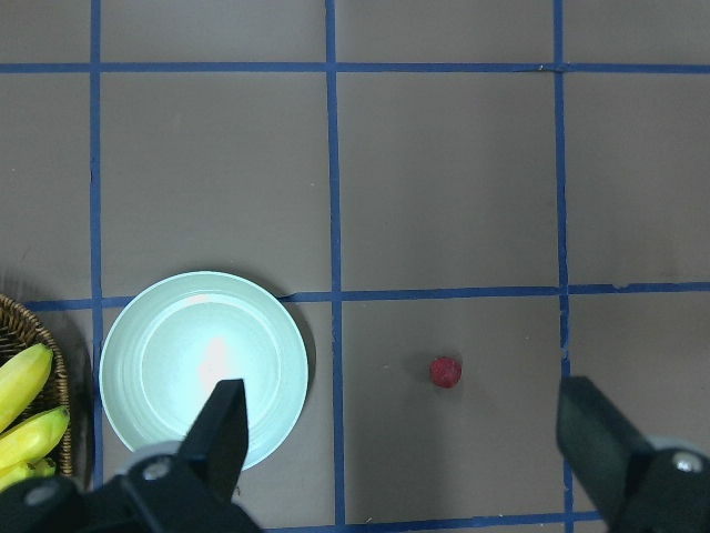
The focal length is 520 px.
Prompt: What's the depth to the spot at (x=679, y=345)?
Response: 548 mm

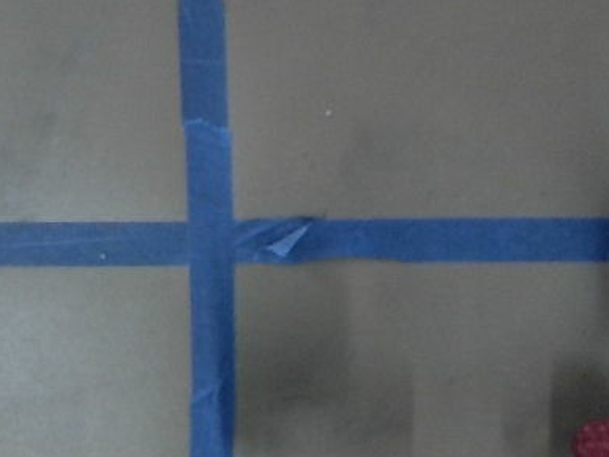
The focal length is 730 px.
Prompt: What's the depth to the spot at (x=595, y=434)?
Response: 161 mm

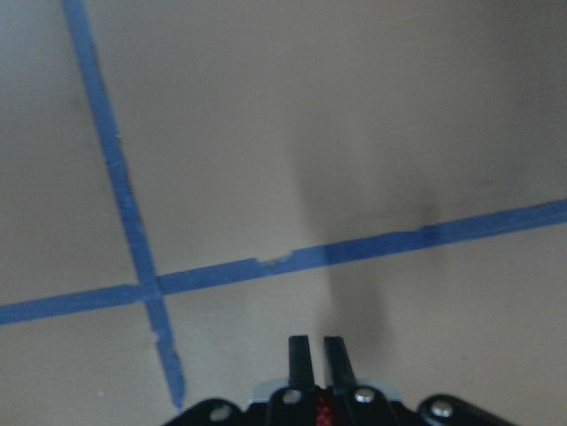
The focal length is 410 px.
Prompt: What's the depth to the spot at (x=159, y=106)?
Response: 184 mm

